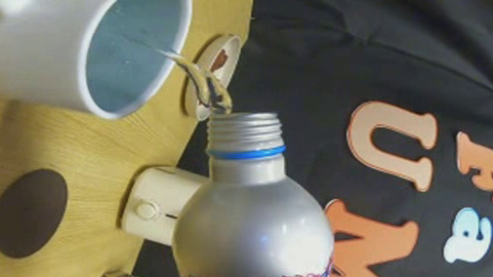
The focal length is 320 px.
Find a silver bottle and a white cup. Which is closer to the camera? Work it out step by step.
Silver bottle: at (252, 240), depth ≈ 10.2 cm
White cup: at (52, 37), depth ≈ 7.2 cm
Compare the depths: 7.2 < 10.2
Answer: white cup
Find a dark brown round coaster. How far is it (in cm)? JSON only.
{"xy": [26, 217], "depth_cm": 20.9}
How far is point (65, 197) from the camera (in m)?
0.262
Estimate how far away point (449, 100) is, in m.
0.722
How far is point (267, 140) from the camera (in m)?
0.107
